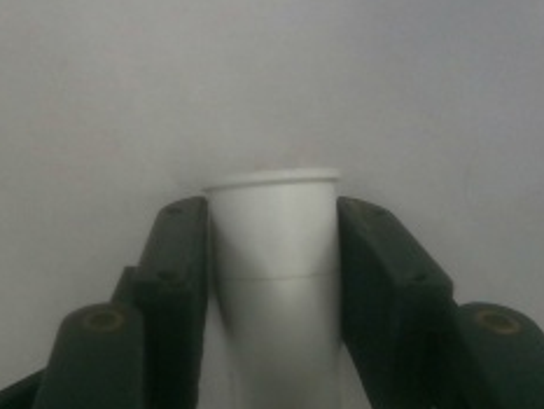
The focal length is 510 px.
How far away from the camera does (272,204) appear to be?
0.081 meters

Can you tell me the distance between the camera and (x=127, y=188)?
114mm

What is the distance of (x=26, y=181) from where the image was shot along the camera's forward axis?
0.366 feet

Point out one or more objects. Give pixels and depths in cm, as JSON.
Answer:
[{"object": "white cylinder", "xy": [276, 262], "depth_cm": 8.1}]

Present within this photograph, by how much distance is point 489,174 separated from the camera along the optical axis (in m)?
0.121

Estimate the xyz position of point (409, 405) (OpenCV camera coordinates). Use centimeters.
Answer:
(1.9, 2.8, 7.2)

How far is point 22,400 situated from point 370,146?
0.087 m

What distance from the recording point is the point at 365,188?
11.8 cm

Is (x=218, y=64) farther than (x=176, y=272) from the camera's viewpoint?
Yes

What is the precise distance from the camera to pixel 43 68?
0.370 ft

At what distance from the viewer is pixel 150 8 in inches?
4.55

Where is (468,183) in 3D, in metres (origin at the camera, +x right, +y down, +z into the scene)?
(0.044, -0.005, 0.120)

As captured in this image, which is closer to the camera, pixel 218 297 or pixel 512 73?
pixel 218 297

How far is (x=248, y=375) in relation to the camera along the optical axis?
8.4 centimetres

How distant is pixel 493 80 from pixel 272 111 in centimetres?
5.2

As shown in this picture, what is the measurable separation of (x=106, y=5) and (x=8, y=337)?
0.079m
